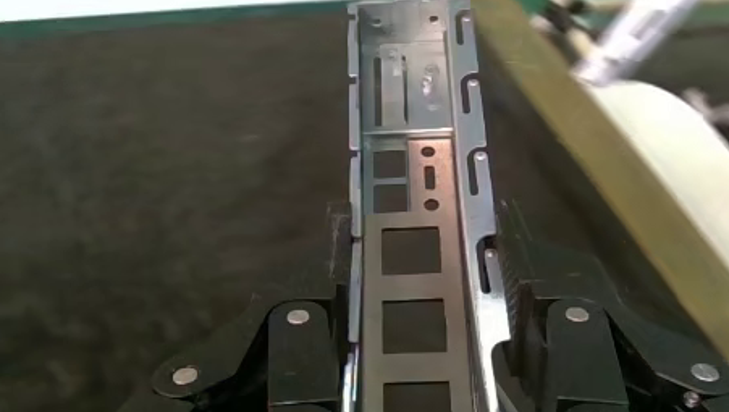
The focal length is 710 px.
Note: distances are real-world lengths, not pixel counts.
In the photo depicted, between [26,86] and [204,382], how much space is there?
0.664 ft

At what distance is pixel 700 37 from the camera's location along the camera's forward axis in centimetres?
118.9

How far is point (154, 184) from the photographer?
0.264 m

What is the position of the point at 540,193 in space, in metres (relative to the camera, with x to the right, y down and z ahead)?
(0.079, -0.006, 0.313)

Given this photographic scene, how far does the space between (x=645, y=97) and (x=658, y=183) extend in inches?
5.20

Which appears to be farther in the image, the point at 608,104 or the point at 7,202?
the point at 608,104

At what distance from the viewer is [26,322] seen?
8.83 inches

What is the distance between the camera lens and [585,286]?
0.420 ft

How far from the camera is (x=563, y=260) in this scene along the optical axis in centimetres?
13.6

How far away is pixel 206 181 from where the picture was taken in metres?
0.272

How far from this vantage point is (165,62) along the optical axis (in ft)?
0.964

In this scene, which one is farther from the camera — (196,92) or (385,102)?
(196,92)

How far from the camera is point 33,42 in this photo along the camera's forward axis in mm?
278

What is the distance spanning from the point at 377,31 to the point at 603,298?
0.105m

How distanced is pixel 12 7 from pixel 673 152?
14.54 inches

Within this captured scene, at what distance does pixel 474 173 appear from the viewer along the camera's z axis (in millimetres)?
167

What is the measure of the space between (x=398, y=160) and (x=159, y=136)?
0.134 m

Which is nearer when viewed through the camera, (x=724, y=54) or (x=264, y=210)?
(x=264, y=210)

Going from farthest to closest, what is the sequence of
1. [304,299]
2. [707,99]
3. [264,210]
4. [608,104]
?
[707,99] → [608,104] → [264,210] → [304,299]

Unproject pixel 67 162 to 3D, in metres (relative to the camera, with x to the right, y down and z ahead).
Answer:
(-0.107, -0.016, 0.257)

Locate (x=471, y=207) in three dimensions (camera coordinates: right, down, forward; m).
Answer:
(0.025, 0.000, 0.161)

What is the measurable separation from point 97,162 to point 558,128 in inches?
8.03

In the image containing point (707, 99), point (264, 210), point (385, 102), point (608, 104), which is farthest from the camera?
point (707, 99)
